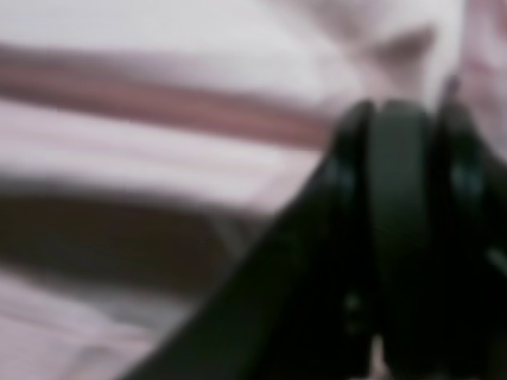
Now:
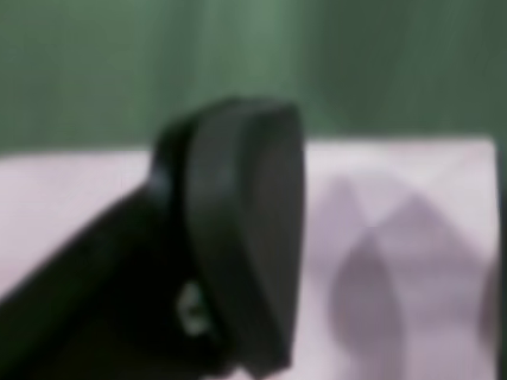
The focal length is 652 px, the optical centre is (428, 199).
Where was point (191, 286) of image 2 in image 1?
on the gripper
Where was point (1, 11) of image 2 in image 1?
out of view
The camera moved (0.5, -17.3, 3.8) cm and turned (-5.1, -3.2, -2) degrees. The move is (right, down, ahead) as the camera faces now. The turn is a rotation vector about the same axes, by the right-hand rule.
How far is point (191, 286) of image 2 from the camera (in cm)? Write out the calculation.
In image 1: it moves with the camera, so can't triangulate
Depth ≈ 8.6 cm
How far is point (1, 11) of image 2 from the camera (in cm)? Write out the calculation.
In image 1: out of view, so can't triangulate
Depth ≈ 13.8 cm
